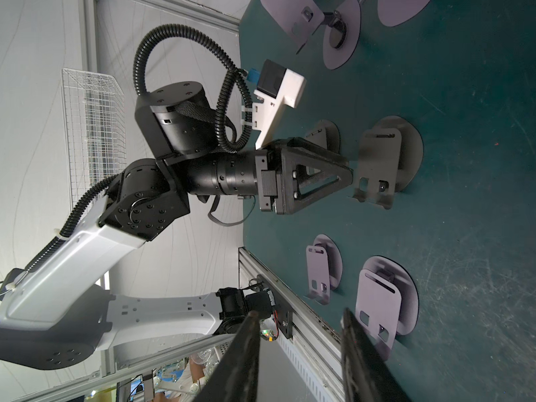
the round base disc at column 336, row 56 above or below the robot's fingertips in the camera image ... above
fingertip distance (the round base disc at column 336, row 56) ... 36.7 centimeters
